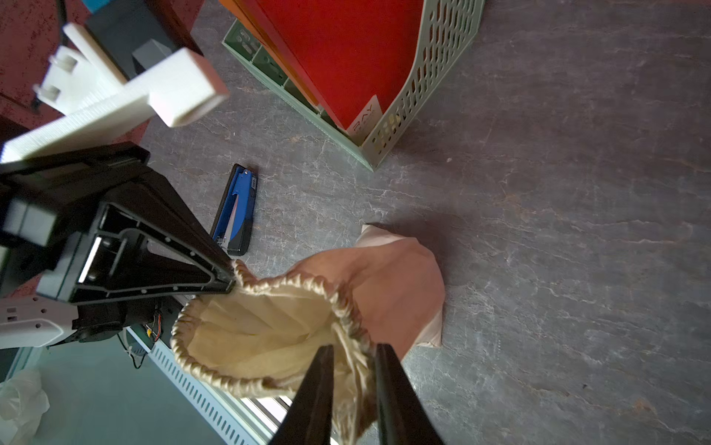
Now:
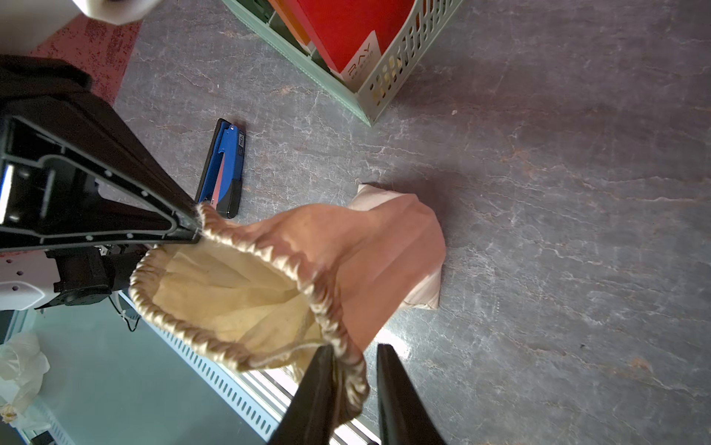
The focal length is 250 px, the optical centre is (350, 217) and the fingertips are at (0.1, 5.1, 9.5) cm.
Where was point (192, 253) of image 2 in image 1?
[223, 302]
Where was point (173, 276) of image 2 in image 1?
[206, 325]
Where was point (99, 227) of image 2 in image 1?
[151, 281]
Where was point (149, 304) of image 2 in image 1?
[187, 356]
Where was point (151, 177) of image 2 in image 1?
[197, 238]
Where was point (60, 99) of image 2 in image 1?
[136, 182]
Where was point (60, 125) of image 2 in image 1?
[137, 204]
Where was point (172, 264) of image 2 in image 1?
[205, 313]
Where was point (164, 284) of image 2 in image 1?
[198, 333]
